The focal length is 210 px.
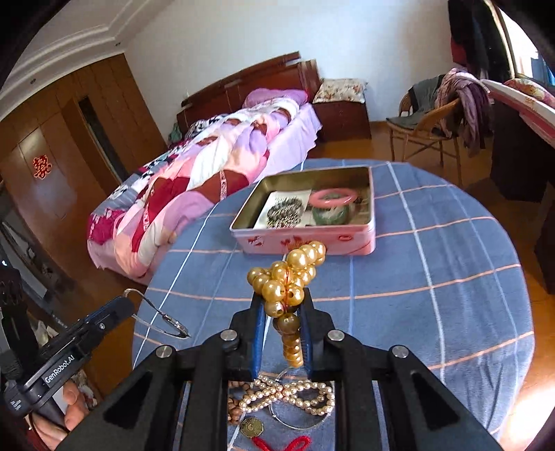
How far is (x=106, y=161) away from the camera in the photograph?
199.5 centimetres

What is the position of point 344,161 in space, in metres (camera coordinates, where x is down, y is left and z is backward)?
(-0.163, -0.135, -0.411)

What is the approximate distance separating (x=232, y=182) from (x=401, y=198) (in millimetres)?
603

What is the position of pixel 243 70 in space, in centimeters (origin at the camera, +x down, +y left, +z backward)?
(-193.3, 41.5, -185.2)

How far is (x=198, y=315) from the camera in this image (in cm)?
26.1

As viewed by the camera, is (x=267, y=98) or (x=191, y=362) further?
(x=267, y=98)

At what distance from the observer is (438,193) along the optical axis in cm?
26.2

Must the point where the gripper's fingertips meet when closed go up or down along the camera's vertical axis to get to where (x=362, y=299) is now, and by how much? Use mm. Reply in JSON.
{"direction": "down", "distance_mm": 28}

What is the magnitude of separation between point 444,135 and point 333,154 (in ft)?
3.62

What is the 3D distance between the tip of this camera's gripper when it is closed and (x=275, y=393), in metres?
0.10

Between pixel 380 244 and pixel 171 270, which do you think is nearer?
pixel 380 244

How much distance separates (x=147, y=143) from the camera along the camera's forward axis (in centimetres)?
272.0

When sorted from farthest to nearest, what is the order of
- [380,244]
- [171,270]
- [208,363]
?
[171,270] > [380,244] > [208,363]

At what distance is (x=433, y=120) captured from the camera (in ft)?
2.33

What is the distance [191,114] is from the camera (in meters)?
2.36

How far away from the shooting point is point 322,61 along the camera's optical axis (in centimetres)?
163.1

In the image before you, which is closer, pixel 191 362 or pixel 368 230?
pixel 191 362

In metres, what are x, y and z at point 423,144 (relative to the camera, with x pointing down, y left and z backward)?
(-0.609, -0.923, -1.046)

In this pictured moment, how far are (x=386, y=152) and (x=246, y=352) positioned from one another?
6.292 feet

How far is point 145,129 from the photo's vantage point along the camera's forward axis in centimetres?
263.0

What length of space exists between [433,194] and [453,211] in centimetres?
4.9

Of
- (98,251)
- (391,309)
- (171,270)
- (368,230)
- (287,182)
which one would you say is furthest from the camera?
(98,251)

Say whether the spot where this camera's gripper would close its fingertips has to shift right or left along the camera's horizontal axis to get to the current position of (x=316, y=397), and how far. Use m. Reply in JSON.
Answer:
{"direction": "right", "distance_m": 0.032}

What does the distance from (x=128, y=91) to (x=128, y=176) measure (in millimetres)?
1510

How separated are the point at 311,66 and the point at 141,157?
2.72 meters

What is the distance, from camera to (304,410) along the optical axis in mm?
144

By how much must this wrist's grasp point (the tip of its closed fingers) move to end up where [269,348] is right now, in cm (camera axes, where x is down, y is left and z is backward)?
(7.8, 1.2, -7.4)
